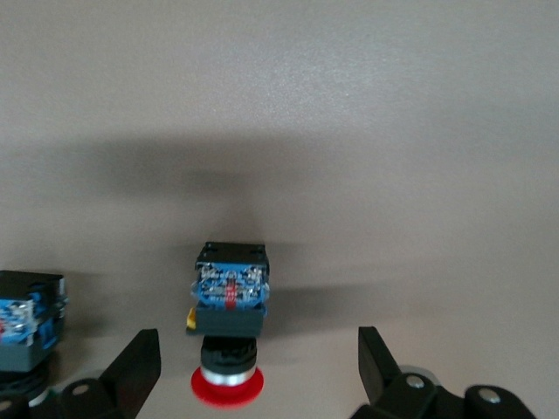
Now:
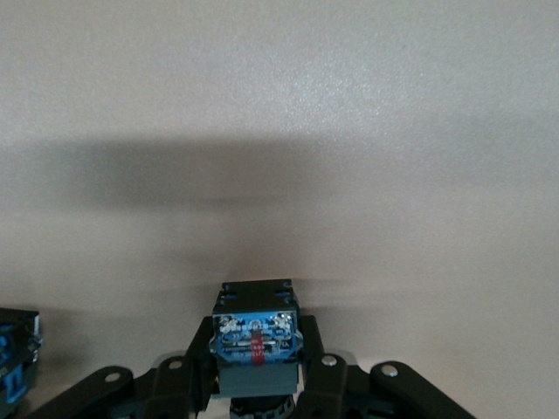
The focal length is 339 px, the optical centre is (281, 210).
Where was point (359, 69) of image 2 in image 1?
[330, 56]
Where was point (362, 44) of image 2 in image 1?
[331, 34]
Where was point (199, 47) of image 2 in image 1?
[192, 41]
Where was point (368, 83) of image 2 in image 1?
[338, 68]
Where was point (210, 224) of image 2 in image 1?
[206, 195]
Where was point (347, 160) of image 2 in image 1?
[322, 136]
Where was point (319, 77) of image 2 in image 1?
[295, 64]
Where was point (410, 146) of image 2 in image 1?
[377, 122]
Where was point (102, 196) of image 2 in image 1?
[113, 173]
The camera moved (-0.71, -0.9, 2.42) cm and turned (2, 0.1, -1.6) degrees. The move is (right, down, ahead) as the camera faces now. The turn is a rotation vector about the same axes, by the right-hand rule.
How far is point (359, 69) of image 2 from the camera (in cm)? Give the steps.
Match in image 1: (330, 56)
Lens distortion: small
With the camera's turn undone = (330, 56) rotated by (-2, -0.1, 1.6) degrees = (333, 71)
Disparity in x = 333 - 359 = -26 px
Pixels from centre = 333 - 281 = 52 px
Depth = (focal length · move right - pixels from centre · move ahead) / disparity = (339 · (-0.71) - 52 · 2.42) / (-26) = (-240.69 - 125.84) / (-26) = -366.53 / (-26) = 14.1 cm
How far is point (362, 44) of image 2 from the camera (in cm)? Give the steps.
Match in image 1: (331, 34)
Lens distortion: small
With the camera's turn undone = (331, 34) rotated by (-2, -0.1, 1.6) degrees = (334, 50)
Disparity in x = 334 - 362 = -28 px
Pixels from centre = 334 - 281 = 53 px
Depth = (focal length · move right - pixels from centre · move ahead) / disparity = (339 · (-0.71) - 53 · 2.42) / (-28) = (-240.69 - 128.26) / (-28) = -368.95 / (-28) = 13.2 cm
